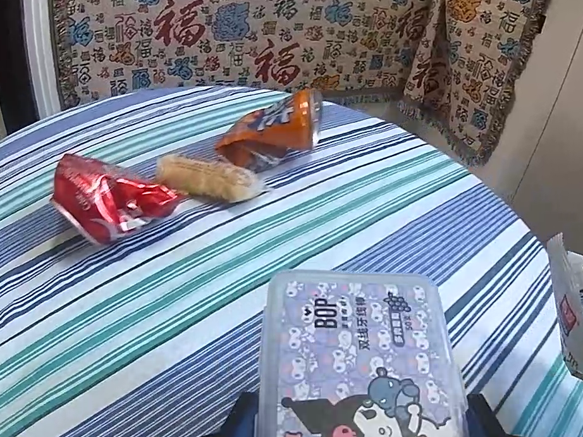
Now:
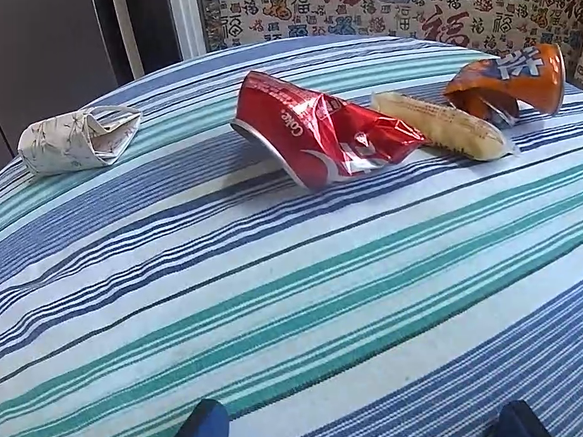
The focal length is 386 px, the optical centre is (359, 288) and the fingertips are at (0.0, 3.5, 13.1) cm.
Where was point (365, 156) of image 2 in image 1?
[137, 216]
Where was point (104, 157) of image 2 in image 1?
out of view
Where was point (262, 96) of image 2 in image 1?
[65, 181]
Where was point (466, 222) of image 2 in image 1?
[216, 254]
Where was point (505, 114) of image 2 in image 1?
[268, 157]
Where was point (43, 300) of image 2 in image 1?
out of view
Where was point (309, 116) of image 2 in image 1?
[95, 194]
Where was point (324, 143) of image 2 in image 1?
[106, 212]
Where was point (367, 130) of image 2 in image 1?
[135, 197]
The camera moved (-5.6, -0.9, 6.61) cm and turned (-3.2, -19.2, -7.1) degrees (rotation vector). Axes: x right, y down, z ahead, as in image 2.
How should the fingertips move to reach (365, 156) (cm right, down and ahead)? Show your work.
Match in image 1: (137, 216)
Lens distortion: too large to triangulate
Estimated depth ≈ 16.0 cm
Right of the camera ≈ 0.3 cm
Down from the camera ≈ -5.7 cm
Offset = (right, down, depth) - fingertips = (0.3, -5.7, 16.0) - (0.0, 3.5, 13.1) = (0.3, -9.2, 2.9) cm
Between the fingers? no
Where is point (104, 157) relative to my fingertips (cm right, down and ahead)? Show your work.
Match in image 1: out of view, so can't triangulate
Estimated depth ≈ 20.3 cm
Right of the camera ≈ -16.9 cm
Down from the camera ≈ -8.7 cm
Offset = (right, down, depth) - fingertips = (-16.9, -8.7, 20.3) - (0.0, 3.5, 13.1) = (-16.9, -12.2, 7.2) cm
Between the fingers? no
